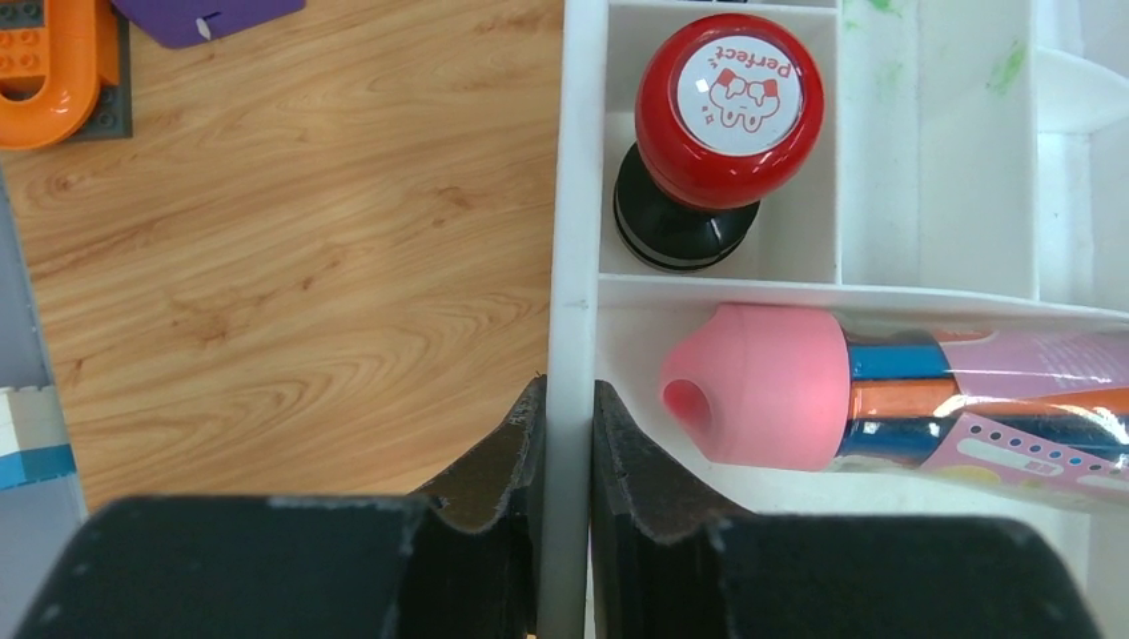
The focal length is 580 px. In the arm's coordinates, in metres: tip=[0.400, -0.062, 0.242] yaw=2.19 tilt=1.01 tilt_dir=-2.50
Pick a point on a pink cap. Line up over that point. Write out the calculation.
Pink cap: pixel (754, 378)
Spot straight below the gripper: (580, 394)
Error right in the image ≈ 0.043 m
Error up in the image ≈ 0.004 m
Image right, in the arm's axes = (cos(yaw), sin(yaw)) = (cos(2.19), sin(2.19)) = (-0.580, 0.814)
Image up, in the arm's axes = (-sin(yaw), cos(yaw)) = (-0.814, -0.580)
Move = error right · image right + error up · image up = 0.043 · (-0.580, 0.814) + 0.004 · (-0.814, -0.580) = (-0.028, 0.033) m
Goal = tip + move = (0.400, -0.062) + (-0.028, 0.033) = (0.372, -0.029) m
Length of the move = √((-0.028)² + 0.033²) = 0.043 m
Lined up already (within 0.02 m)? 0.043 ≥ 0.02, so no
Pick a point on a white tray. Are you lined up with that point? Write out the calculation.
White tray: pixel (947, 212)
Spot straight below the gripper: (580, 394)
Error right in the image ≈ 0.108 m
Error up in the image ≈ 0.052 m
Image right, in the arm's axes = (cos(yaw), sin(yaw)) = (cos(2.19), sin(2.19)) = (-0.580, 0.814)
Image up, in the arm's axes = (-sin(yaw), cos(yaw)) = (-0.814, -0.580)
Move = error right · image right + error up · image up = 0.108 · (-0.580, 0.814) + 0.052 · (-0.814, -0.580) = (-0.105, 0.058) m
Goal = tip + move = (0.400, -0.062) + (-0.105, 0.058) = (0.295, -0.004) m
Length of the move = √((-0.105)² + 0.058²) = 0.120 m
Lined up (within 0.02 m)? 0.120 ≥ 0.02, so no
